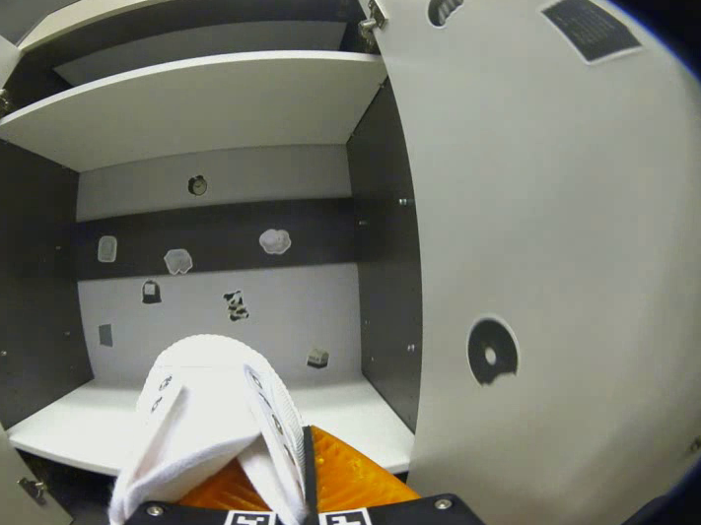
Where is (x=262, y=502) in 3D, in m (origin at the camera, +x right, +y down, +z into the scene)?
(-0.023, 0.085, 0.068)

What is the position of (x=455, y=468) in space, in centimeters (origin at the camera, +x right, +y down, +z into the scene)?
(8.6, 16.4, 17.3)

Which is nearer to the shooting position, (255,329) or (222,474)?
(222,474)

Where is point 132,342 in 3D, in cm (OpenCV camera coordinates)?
(-36.9, 15.6, 43.0)

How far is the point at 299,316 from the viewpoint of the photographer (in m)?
0.501

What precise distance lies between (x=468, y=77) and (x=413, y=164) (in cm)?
9.5

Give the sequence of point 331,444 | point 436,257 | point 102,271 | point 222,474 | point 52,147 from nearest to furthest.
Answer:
point 222,474 → point 331,444 → point 436,257 → point 52,147 → point 102,271

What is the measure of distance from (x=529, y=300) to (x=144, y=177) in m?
0.565

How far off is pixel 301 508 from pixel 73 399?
0.503 metres

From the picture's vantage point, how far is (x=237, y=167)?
481 mm

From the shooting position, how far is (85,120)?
0.822 ft

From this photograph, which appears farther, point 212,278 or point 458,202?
point 212,278

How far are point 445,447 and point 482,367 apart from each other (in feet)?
0.294

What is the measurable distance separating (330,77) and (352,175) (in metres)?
0.215

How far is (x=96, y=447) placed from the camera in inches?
7.95

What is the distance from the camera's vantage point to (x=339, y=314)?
51.7 centimetres

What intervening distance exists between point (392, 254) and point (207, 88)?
30.5cm

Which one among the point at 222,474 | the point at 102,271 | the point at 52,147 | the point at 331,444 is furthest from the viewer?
the point at 102,271

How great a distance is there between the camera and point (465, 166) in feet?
0.574

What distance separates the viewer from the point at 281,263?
49.6cm

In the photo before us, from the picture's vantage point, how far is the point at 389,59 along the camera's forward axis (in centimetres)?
22.7

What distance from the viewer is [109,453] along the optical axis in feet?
0.656

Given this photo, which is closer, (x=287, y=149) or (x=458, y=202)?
(x=458, y=202)
